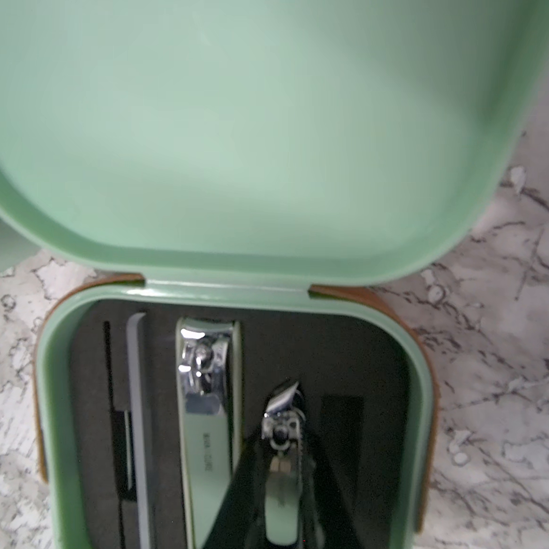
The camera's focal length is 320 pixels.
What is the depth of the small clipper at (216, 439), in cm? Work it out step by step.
True size ≈ 1.7 cm
Edge pixels: (181, 440), (240, 439)
Apparent size = √((240 - 181)² + (440 - 439)²) = 59 px
Distance = focal length · true size / apparent size = 320 · 1.7 / 59 = 9.2 cm
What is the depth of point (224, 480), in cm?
9.6
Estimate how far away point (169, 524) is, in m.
0.10
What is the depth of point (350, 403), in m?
0.09
